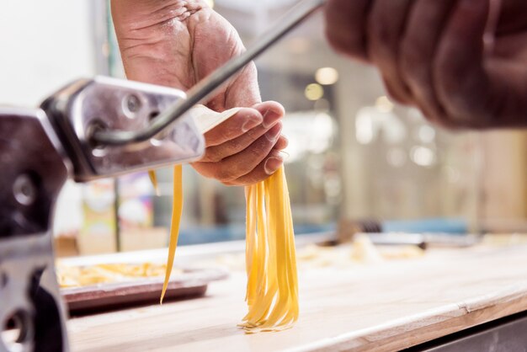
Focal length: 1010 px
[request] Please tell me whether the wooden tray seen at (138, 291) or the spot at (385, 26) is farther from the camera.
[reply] Measured from the camera, the farther of the wooden tray seen at (138, 291) and the spot at (385, 26) is the wooden tray seen at (138, 291).
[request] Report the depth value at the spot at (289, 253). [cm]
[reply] Along the camera's viewing axis, the spot at (289, 253) is 141.6 cm out.
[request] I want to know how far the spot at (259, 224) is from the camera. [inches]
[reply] The spot at (259, 224) has a depth from the camera of 56.9 in.
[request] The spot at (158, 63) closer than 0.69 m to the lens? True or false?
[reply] False
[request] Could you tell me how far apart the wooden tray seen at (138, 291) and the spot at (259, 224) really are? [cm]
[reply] Measured point to point, the wooden tray seen at (138, 291) and the spot at (259, 224) are 27.4 cm apart.
